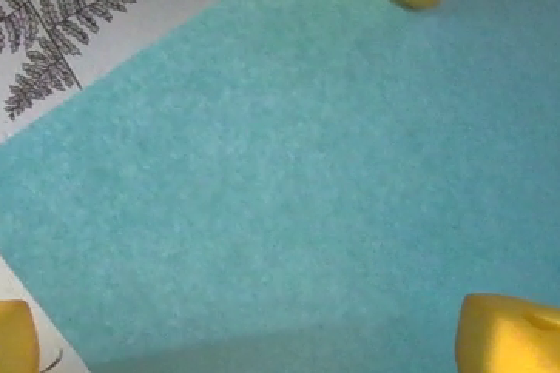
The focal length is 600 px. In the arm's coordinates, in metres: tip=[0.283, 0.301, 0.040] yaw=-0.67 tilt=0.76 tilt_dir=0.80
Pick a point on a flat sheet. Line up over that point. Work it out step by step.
Flat sheet: pixel (329, 176)
Going straight down, the gripper lands at: (246, 326)
Offset right in the image ≈ 0.014 m
Offset up in the image ≈ 0.023 m
Image right, in the arm's axes = (cos(yaw), sin(yaw)) = (cos(-0.67), sin(-0.67)) = (0.784, -0.621)
Image up, in the arm's axes = (-sin(yaw), cos(yaw)) = (0.621, 0.784)
Move = offset right × image right + offset up × image up = 0.014 × (0.784, -0.621) + 0.023 × (0.621, 0.784) = (0.025, 0.009) m
New position = tip + move = (0.283, 0.301) + (0.025, 0.009) = (0.308, 0.310) m
Distance to move = √(0.025² + 0.009²) = 0.027 m
Lined up before moving (within 0.02 m)? 0.027 ≥ 0.02, so no
